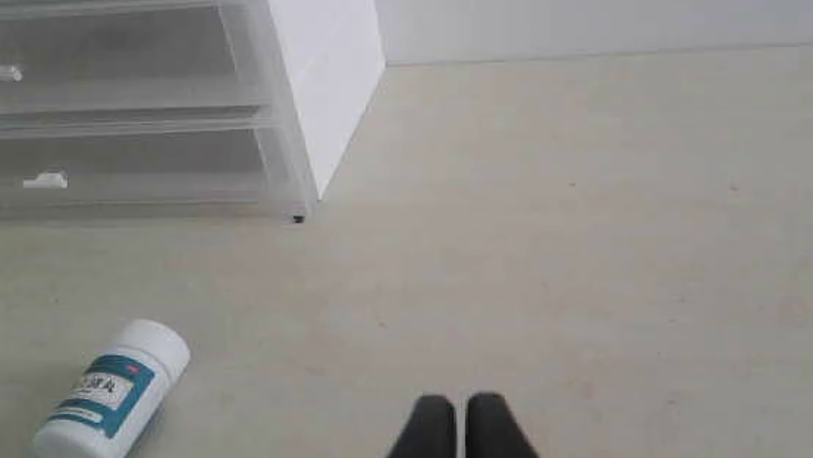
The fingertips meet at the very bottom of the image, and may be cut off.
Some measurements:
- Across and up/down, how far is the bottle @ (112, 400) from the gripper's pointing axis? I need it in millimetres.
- left 158 millimetres, down 106 millimetres
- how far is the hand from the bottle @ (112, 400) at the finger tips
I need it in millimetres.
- 267 millimetres
